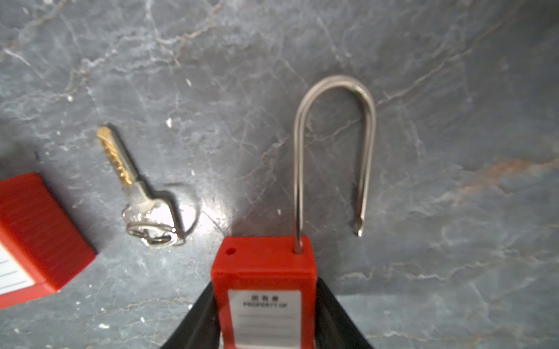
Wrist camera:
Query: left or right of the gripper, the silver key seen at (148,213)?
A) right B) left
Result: B) left
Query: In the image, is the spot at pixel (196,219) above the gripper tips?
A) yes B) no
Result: A) yes
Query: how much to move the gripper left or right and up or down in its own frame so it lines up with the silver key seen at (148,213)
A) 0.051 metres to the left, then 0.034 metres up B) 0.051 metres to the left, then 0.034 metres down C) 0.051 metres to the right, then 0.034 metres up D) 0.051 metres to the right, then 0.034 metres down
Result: A) 0.051 metres to the left, then 0.034 metres up
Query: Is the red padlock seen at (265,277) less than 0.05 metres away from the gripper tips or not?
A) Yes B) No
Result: A) Yes
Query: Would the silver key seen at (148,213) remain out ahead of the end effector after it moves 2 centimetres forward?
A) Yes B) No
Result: B) No
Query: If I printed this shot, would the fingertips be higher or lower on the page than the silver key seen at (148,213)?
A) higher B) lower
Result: B) lower
